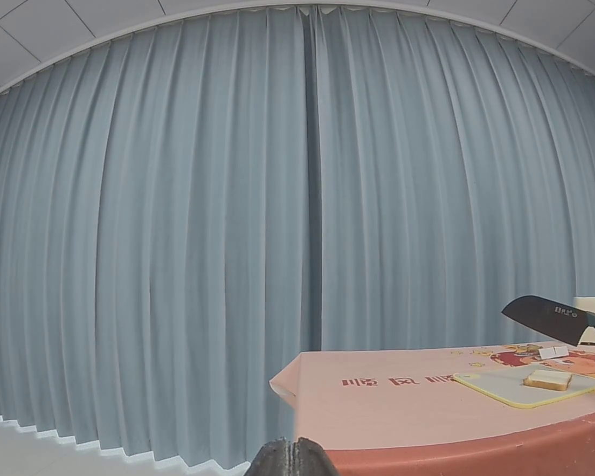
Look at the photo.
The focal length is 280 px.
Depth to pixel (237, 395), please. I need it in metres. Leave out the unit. 1.19
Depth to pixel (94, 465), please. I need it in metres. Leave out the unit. 0.93
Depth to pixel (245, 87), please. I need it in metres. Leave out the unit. 1.54
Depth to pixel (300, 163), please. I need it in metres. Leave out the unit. 1.39
